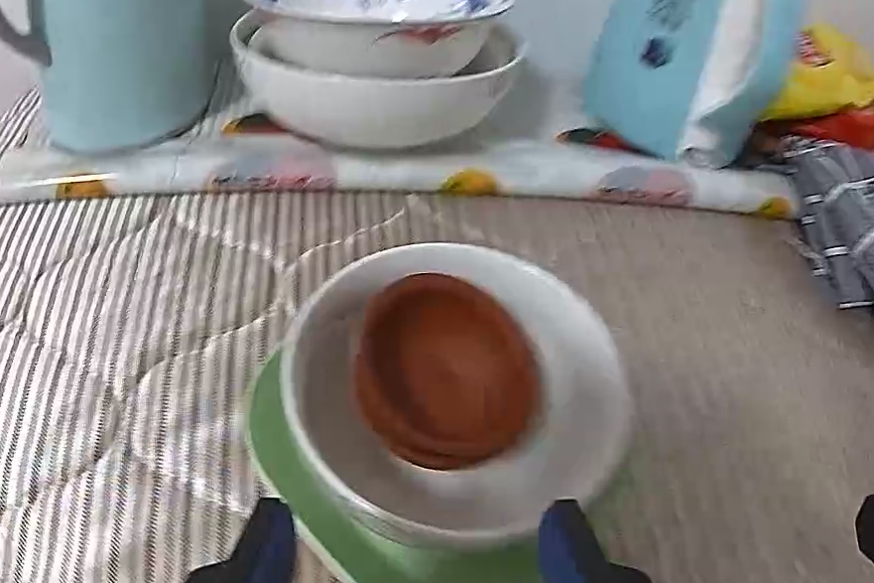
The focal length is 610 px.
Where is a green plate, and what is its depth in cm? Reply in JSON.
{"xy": [419, 567], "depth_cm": 20.2}
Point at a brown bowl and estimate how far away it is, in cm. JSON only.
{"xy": [443, 379], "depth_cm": 23.5}
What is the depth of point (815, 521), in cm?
27.2
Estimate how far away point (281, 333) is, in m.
0.30
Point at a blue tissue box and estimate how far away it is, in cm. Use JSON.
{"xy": [699, 30], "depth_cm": 34.6}
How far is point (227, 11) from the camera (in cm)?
42.8
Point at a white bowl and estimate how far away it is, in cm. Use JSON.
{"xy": [575, 393], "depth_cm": 22.8}
